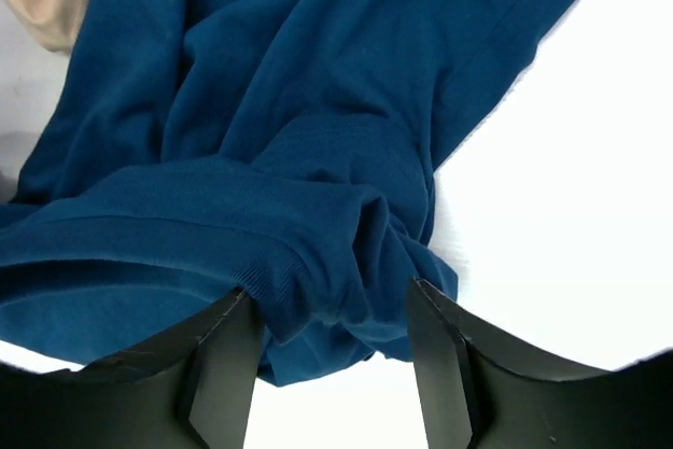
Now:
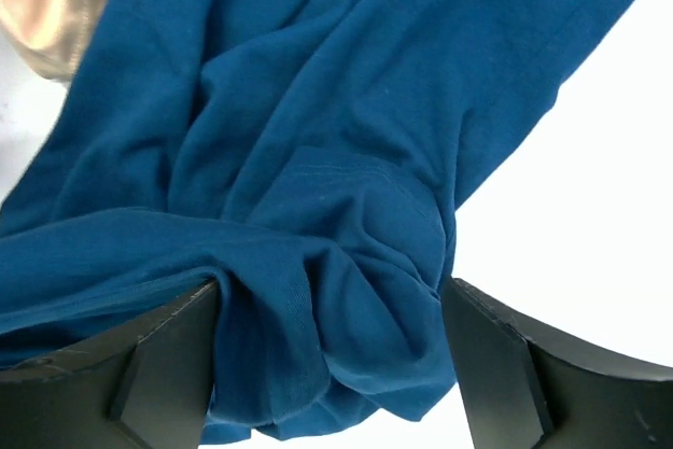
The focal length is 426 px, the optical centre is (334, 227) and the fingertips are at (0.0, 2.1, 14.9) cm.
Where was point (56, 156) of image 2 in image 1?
[63, 125]
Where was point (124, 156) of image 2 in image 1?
[119, 122]
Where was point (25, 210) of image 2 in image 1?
[38, 176]
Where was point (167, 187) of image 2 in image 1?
[159, 150]
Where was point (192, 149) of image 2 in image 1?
[179, 113]
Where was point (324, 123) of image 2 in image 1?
[303, 85]
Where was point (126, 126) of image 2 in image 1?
[120, 93]
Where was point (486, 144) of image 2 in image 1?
[463, 102]
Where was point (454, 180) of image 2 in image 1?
[430, 138]
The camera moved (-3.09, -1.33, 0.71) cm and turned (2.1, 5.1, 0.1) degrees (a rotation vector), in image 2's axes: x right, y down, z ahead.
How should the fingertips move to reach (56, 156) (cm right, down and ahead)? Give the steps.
Same point in image 1: (63, 125)
Lens distortion: small
With the camera's turn undone = (63, 125) rotated by (-2.1, -5.1, -0.1) degrees = (9, 136)
Disparity in x = 9 - 56 = -47 px
Pixels from centre = 9 - 334 = -325 px
Depth = (focal length × move right - pixels from centre × move ahead) / disparity = (426 × (-3.09) - (-325) × 0.71) / (-47) = (-1316.34 - (-230.75)) / (-47) = -1085.59 / (-47) = 23.1 cm
Right of the camera ≈ -15.3 cm
Down from the camera ≈ -3.9 cm
From the fingertips = (right, down, depth) - fingertips = (-15.3, -3.9, 23.1) - (0.0, 2.1, 14.9) = (-15.3, -6.0, 8.2) cm
If I closed now, would that point be between the fingertips? no
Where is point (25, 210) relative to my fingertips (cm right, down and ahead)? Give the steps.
Same point in image 1: (38, 176)
Lens distortion: small
With the camera's turn undone = (38, 176) rotated by (-2.1, -5.1, -0.1) degrees = (-21, 189)
Disparity in x = -21 - 25 = -46 px
Pixels from centre = -21 - 334 = -355 px
Depth = (focal length × move right - pixels from centre × move ahead) / disparity = (426 × (-3.09) - (-355) × 0.71) / (-46) = (-1316.34 - (-252.05)) / (-46) = -1064.29 / (-46) = 23.1 cm
Right of the camera ≈ -17.1 cm
Down from the camera ≈ -1.0 cm
From the fingertips = (right, down, depth) - fingertips = (-17.1, -1.0, 23.1) - (0.0, 2.1, 14.9) = (-17.1, -3.1, 8.2) cm
If I closed now, would that point be between the fingertips? no
